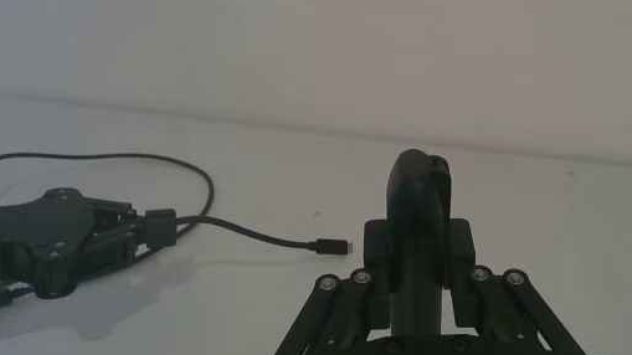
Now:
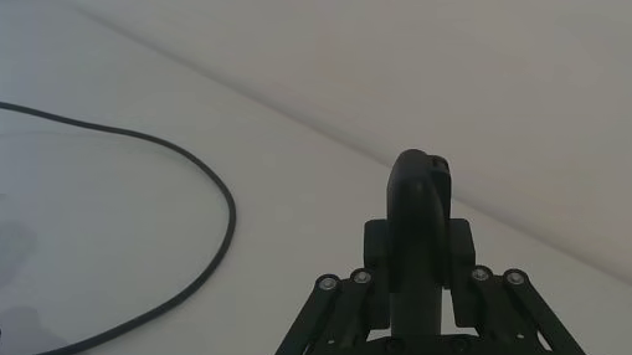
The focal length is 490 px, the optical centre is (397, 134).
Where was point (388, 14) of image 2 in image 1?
[271, 25]
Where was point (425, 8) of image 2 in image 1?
[294, 15]
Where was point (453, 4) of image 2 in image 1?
[312, 7]
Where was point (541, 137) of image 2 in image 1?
[392, 75]
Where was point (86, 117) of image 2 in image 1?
[74, 155]
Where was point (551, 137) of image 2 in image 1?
[398, 73]
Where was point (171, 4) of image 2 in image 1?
[103, 64]
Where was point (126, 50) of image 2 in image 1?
[76, 108]
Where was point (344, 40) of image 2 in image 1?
[247, 52]
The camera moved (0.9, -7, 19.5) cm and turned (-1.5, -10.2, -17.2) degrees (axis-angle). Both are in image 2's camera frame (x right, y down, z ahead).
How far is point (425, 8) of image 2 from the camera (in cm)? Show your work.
Same point in image 1: (294, 15)
Lens distortion: small
Without the rotation = (294, 15) rotated by (1.5, 10.2, 17.2) degrees = (422, -9)
Disparity in y = -9 − 8 = -17 px
Pixels from centre = -9 − 134 = -143 px
Depth = (focal length × move down − pixels from centre × move ahead) / disparity = (490 × (-7) − (-143) × 19.5) / (-17) = (-3430 − (-2788.5)) / (-17) = -641.5 / (-17) = 37.7 cm
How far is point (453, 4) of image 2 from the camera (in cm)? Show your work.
Same point in image 1: (312, 7)
Lens distortion: small
Without the rotation = (312, 7) rotated by (1.5, 10.2, 17.2) degrees = (442, -12)
Disparity in y = -12 − 4 = -16 px
Pixels from centre = -12 − 134 = -146 px
Depth = (focal length × move down − pixels from centre × move ahead) / disparity = (490 × (-7) − (-146) × 19.5) / (-16) = (-3430 − (-2847)) / (-16) = -583 / (-16) = 36.4 cm
